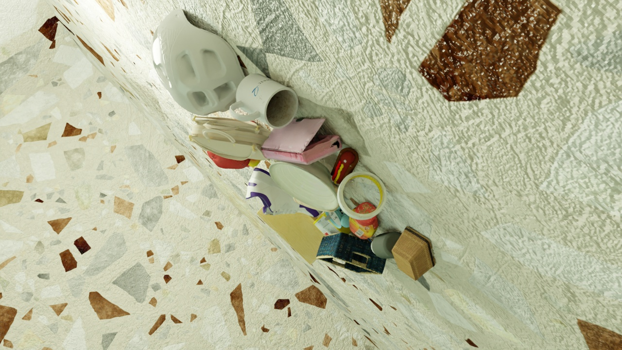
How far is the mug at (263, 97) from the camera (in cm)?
87.8
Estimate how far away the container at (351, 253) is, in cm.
122.4
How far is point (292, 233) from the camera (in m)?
1.425
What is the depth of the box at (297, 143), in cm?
93.4
